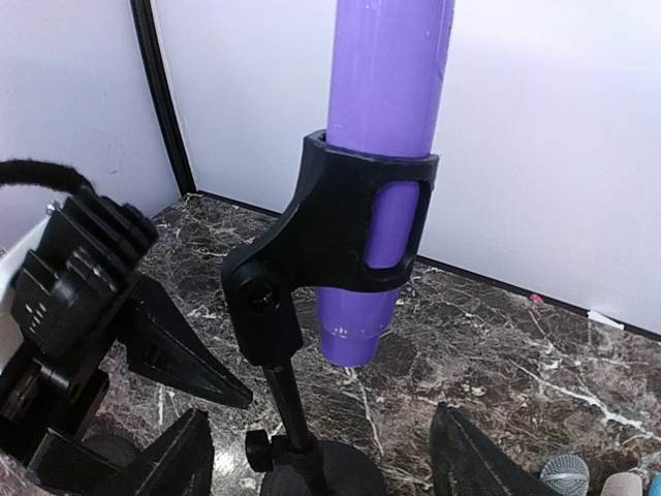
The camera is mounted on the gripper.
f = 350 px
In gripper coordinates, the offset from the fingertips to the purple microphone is 0.02m to the right, 0.10m up and 0.03m forward.
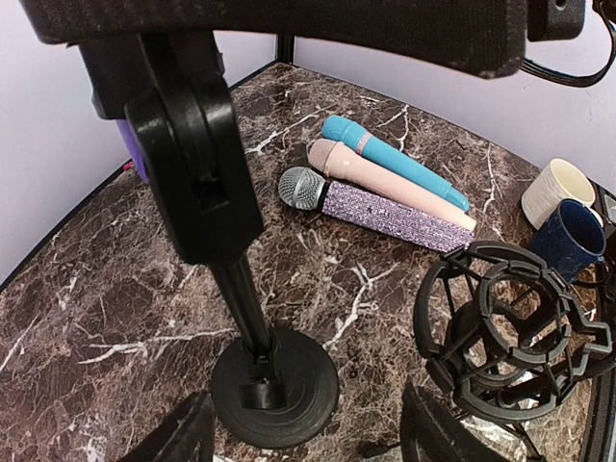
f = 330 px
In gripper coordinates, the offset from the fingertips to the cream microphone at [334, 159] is 0.04m to the right, 0.01m up and 0.35m forward.
